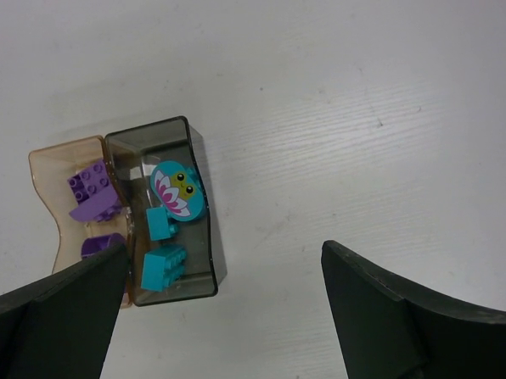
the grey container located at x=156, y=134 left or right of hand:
Left.
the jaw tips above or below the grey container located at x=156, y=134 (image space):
Below.
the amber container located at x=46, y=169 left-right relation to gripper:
Left.
